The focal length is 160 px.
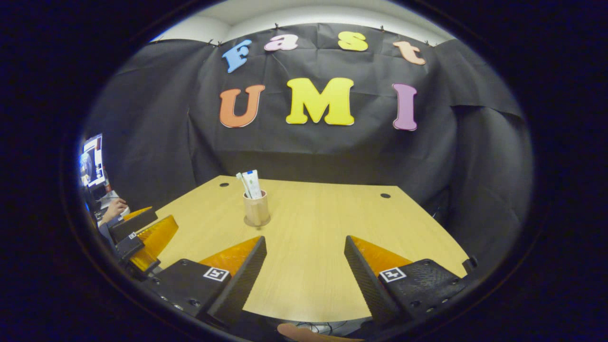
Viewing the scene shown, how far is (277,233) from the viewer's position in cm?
44.4

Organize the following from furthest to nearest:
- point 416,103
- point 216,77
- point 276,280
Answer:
point 216,77
point 416,103
point 276,280

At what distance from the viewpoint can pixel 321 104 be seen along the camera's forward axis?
62.7 cm

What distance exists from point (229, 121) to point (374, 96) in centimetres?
76.1

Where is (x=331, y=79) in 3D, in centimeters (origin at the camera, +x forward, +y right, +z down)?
(57.0, 12.2, -51.2)

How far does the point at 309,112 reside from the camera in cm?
64.9

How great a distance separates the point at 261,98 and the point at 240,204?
23.42 inches

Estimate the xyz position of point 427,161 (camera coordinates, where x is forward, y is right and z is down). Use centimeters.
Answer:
(58.6, 61.6, -7.9)

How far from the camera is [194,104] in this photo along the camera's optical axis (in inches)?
26.54

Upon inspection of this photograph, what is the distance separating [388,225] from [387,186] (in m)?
0.375

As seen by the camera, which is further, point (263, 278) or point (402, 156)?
point (402, 156)

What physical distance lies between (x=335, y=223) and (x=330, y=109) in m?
0.547

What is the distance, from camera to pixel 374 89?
21.44 inches

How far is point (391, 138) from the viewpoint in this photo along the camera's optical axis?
0.613 m

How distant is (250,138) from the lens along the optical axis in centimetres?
73.1

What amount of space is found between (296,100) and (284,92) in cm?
8.0

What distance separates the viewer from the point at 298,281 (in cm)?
27.0

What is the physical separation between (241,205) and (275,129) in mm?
430

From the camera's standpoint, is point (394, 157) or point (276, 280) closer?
point (276, 280)

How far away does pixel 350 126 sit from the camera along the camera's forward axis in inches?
25.02

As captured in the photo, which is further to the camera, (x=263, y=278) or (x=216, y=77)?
(x=216, y=77)

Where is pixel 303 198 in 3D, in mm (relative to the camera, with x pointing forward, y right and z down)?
(659, -11, 116)

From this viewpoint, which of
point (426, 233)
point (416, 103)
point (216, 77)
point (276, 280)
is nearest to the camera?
point (276, 280)
